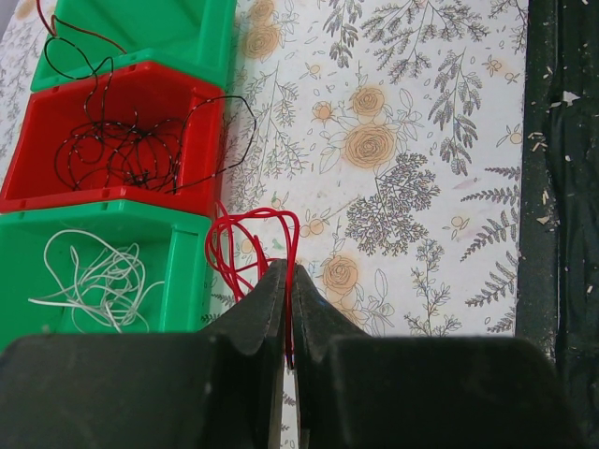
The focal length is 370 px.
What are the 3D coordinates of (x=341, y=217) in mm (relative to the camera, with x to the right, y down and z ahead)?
(38, -8, 284)

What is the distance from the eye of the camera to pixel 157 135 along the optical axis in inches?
14.43

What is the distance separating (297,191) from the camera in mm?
304

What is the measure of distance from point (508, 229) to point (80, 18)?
44.9cm

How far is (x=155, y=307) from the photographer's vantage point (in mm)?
310

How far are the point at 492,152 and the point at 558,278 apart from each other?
9.4cm

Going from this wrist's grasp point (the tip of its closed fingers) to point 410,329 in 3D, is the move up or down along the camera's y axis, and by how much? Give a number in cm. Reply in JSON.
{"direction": "down", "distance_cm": 5.0}

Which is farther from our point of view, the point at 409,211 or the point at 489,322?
the point at 409,211

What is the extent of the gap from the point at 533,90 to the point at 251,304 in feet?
0.914

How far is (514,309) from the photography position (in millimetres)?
227

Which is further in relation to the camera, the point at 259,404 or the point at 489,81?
the point at 489,81

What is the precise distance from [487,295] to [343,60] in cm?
22.8

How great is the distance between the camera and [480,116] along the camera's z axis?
0.883 feet

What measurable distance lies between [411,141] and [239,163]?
0.140m

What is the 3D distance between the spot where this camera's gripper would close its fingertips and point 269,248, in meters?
0.149

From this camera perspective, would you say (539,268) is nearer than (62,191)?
Yes

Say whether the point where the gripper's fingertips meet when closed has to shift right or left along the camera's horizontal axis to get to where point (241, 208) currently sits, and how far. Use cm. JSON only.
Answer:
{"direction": "left", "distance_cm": 4.2}

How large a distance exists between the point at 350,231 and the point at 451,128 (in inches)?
4.27

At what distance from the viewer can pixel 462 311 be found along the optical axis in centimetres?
23.6

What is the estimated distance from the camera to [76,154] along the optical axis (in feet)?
1.189

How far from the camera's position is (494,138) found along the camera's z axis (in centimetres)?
26.1

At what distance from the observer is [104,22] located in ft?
1.291

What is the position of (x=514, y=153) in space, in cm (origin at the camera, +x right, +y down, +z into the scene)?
(15.5, -5.2, 25.3)

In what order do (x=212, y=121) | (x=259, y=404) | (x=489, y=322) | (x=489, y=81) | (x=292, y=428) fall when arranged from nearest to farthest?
(x=259, y=404) < (x=489, y=322) < (x=292, y=428) < (x=489, y=81) < (x=212, y=121)

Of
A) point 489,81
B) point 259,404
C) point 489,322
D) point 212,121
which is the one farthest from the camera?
point 212,121

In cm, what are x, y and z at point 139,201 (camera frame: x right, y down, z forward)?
(-11.1, -1.9, 26.7)

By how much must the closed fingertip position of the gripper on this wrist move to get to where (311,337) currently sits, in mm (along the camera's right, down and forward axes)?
(5, 4, -75)
